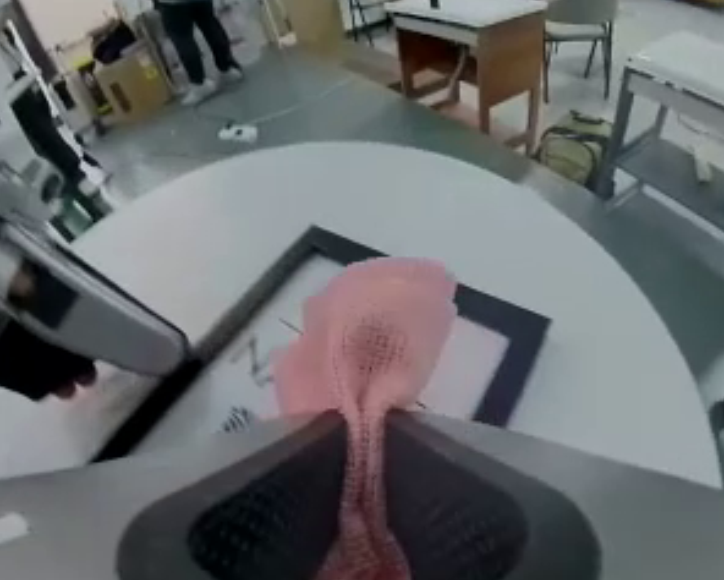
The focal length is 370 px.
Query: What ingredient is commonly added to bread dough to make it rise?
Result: Yeast
Query: How far away does the point at (236,280) sit from the point where this was shot (cm)? Format: JSON
Result: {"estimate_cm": 23.6}
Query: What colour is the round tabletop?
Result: White
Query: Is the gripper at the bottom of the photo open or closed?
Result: It is closed, pinching something between its fingers.
Query: The point at (566,170) to the pink cloth located at (370,341), how far (cm)? Format: JSON
Result: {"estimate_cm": 149.1}
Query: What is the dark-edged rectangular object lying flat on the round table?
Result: A picture frame or framed whiteboard
